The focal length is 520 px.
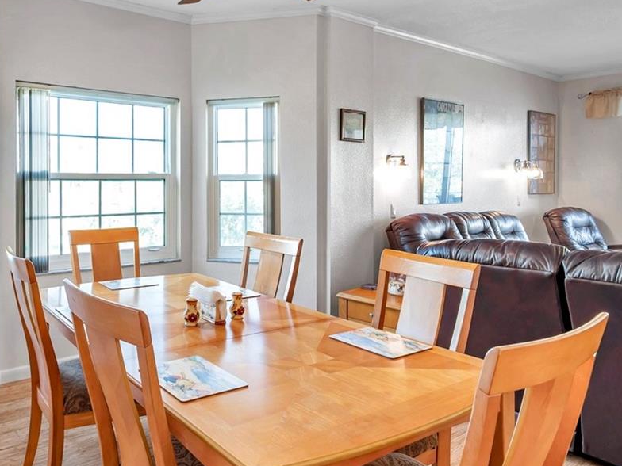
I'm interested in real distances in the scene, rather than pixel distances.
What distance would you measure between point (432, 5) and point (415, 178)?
167cm

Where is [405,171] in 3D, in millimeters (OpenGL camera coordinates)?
(814, 596, -5156)

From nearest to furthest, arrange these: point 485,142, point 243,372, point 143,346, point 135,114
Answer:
point 143,346
point 243,372
point 135,114
point 485,142

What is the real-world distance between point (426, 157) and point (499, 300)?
8.58 feet

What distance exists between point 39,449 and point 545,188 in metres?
6.54

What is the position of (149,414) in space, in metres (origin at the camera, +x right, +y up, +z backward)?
(-0.39, -0.42, -1.21)

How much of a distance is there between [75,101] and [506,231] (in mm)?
4189

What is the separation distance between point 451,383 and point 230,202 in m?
2.97

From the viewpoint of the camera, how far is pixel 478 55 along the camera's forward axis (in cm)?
595

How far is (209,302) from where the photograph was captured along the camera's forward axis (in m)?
2.08

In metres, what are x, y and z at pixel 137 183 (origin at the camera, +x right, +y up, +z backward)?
(-1.37, 0.39, -3.89)

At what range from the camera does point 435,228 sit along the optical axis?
187 inches

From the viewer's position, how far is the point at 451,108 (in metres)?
5.61

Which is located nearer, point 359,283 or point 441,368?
point 441,368

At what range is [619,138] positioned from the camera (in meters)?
7.11

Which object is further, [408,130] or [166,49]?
[408,130]

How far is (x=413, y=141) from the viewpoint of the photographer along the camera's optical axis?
5256 millimetres

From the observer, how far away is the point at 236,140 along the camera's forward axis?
4.27m

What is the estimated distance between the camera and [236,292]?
2.47 meters

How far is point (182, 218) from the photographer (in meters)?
4.14

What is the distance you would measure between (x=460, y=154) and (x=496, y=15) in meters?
1.59

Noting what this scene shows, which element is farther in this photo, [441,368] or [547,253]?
[547,253]

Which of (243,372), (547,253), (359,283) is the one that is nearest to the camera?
(243,372)
